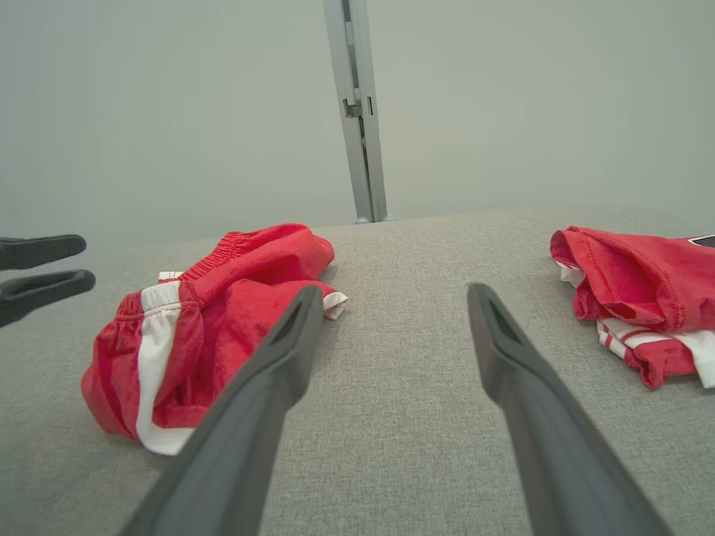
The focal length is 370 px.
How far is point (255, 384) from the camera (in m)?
0.075
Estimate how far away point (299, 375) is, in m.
0.085
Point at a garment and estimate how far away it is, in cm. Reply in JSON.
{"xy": [191, 324], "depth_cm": 22.9}
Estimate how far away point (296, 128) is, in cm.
78.8
